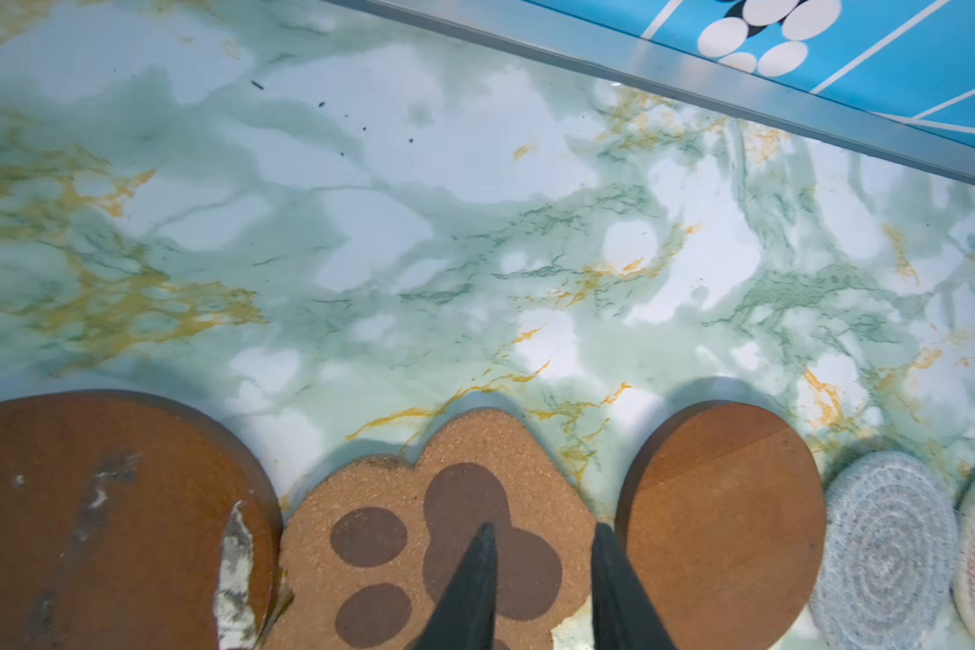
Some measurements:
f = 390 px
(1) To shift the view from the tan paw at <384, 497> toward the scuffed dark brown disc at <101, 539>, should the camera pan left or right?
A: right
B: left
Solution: B
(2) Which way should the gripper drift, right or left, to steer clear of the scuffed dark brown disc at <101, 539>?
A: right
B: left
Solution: A
